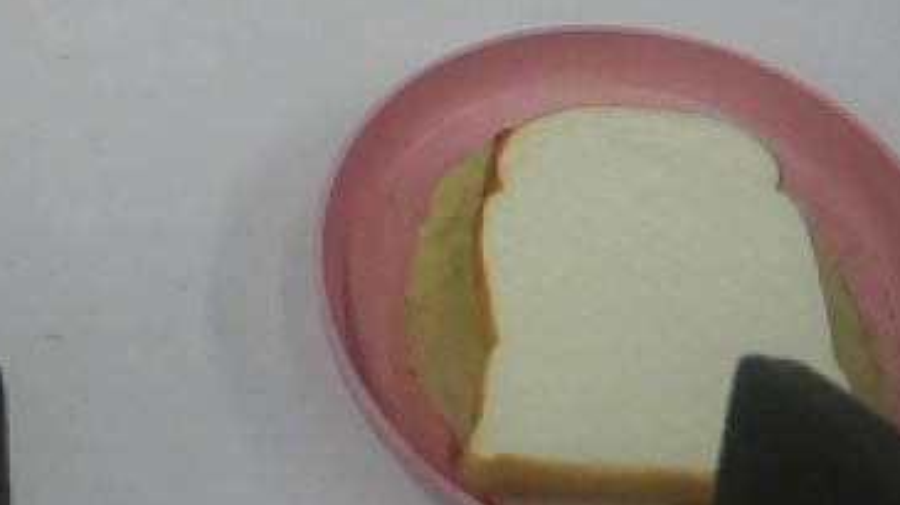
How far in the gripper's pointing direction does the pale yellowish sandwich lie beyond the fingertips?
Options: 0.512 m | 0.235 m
0.235 m

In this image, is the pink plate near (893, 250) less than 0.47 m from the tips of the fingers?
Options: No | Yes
Yes

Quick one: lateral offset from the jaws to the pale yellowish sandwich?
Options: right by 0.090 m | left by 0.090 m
right by 0.090 m

